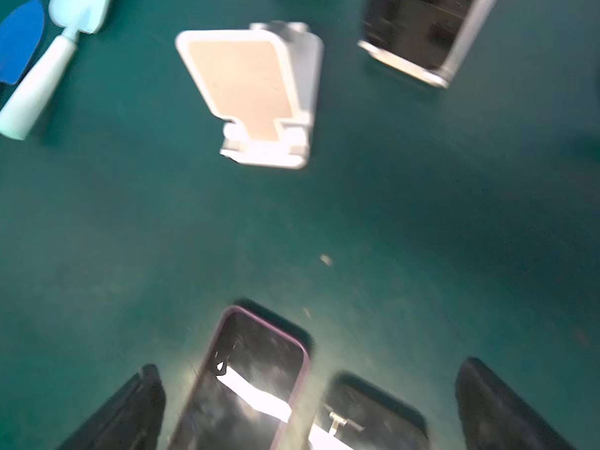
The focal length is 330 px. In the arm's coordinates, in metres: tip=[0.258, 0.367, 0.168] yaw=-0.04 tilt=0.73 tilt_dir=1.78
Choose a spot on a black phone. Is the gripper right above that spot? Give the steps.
Black phone: at (236, 412)
Going straight down, the gripper lands at: (343, 318)
Gap right in the image ~ -0.077 m
Gap up in the image ~ -0.061 m
Image right, in the arm's axes = (cos(yaw), sin(yaw)) = (cos(-0.04), sin(-0.04)) = (0.999, -0.040)
Image up, in the arm's axes = (-sin(yaw), cos(yaw)) = (0.040, 0.999)
Move = gap right * image right + gap up * image up = -0.077 * (0.999, -0.040) + (-0.061) * (0.040, 0.999) = (-0.079, -0.058) m
Goal = tip + move = (0.258, 0.367) + (-0.079, -0.058) = (0.179, 0.309) m
Length of the move = sqrt((-0.079)**2 + (-0.058)**2) = 0.098 m
Lined up (within 0.02 m)? 0.098 >= 0.02, so no
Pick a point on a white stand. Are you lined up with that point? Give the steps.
White stand: at (256, 68)
Going straight down, the gripper lands at: (343, 318)
Gap right in the image ~ -0.043 m
Gap up in the image ~ 0.144 m
Image right, in the arm's axes = (cos(yaw), sin(yaw)) = (cos(-0.04), sin(-0.04)) = (0.999, -0.040)
Image up, in the arm's axes = (-sin(yaw), cos(yaw)) = (0.040, 0.999)
Move = gap right * image right + gap up * image up = -0.043 * (0.999, -0.040) + 0.144 * (0.040, 0.999) = (-0.037, 0.146) m
Goal = tip + move = (0.258, 0.367) + (-0.037, 0.146) = (0.221, 0.513) m
Length of the move = sqrt((-0.037)**2 + 0.146**2) = 0.151 m
Lined up (within 0.02 m)? 0.151 >= 0.02, so no
